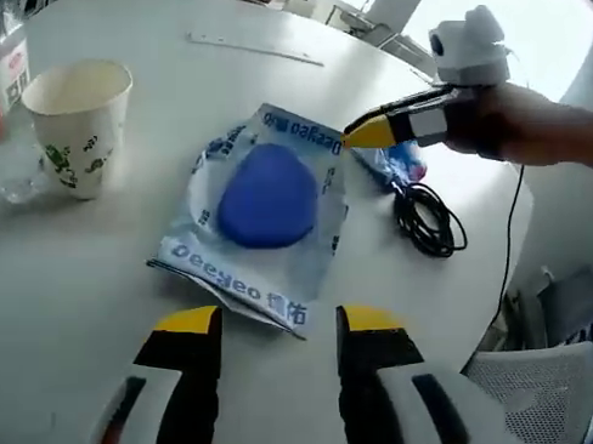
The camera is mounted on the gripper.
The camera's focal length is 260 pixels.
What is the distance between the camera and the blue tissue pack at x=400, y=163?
approximately 0.321 meters
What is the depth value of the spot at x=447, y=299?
approximately 0.234 meters
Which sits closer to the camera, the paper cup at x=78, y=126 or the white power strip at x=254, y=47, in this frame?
the paper cup
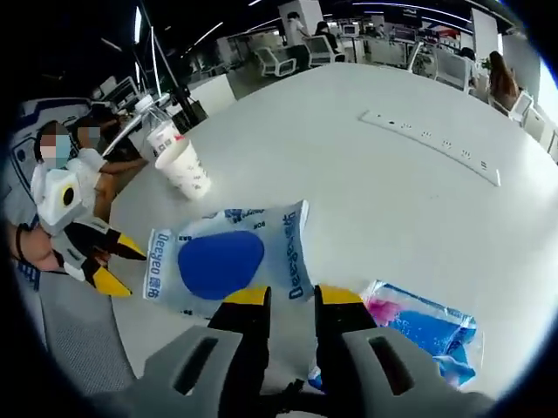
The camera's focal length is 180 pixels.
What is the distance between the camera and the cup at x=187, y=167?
approximately 0.217 meters
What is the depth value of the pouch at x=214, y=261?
approximately 0.176 meters
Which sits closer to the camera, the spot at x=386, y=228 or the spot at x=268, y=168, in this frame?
the spot at x=386, y=228
